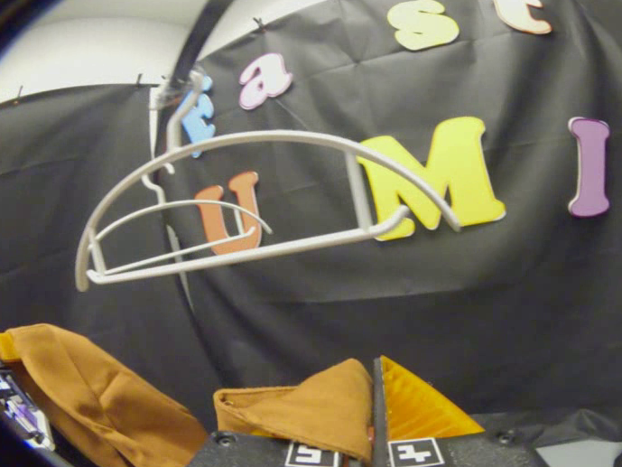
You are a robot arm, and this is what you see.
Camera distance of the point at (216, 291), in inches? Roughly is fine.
39 in
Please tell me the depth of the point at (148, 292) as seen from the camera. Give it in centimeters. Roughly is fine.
85 cm
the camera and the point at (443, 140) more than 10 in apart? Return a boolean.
true
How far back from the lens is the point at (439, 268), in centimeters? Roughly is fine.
67 cm
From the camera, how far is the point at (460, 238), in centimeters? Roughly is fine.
64 cm
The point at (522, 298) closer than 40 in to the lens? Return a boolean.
true
